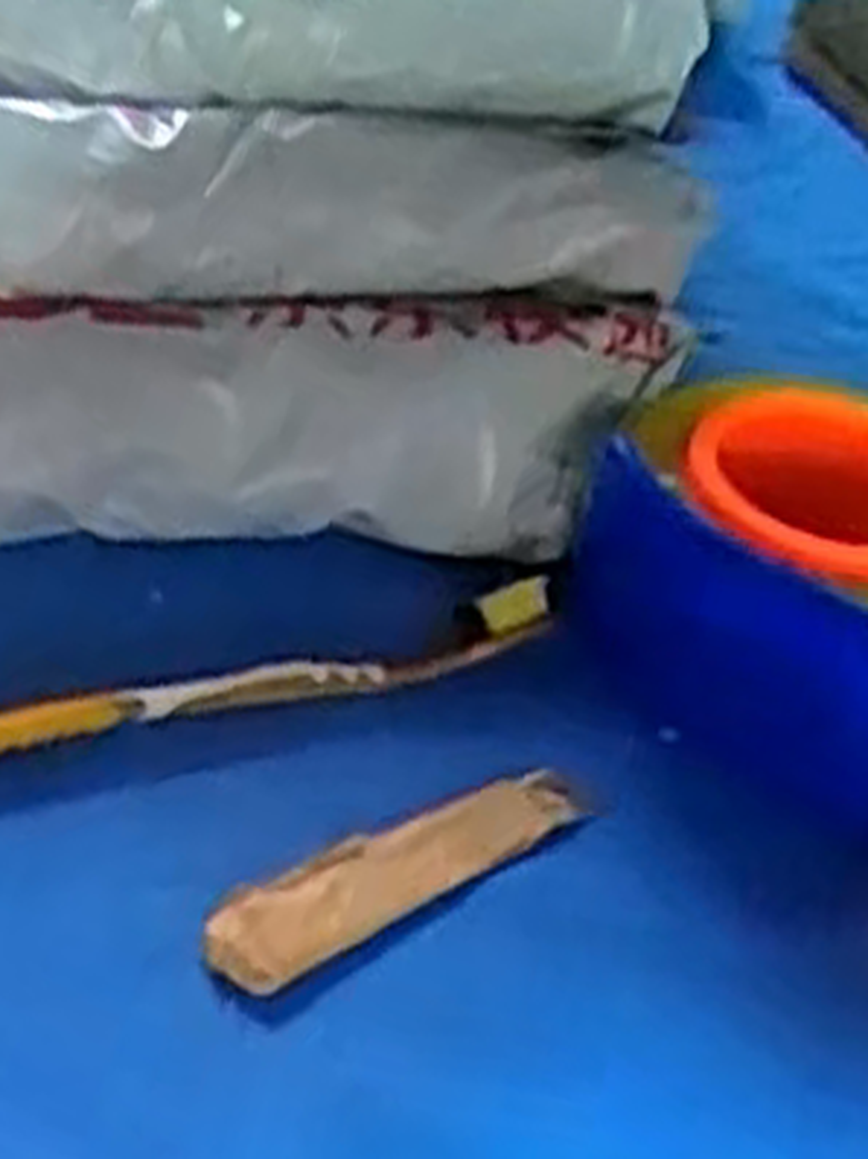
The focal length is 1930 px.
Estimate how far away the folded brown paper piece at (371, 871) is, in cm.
44.7
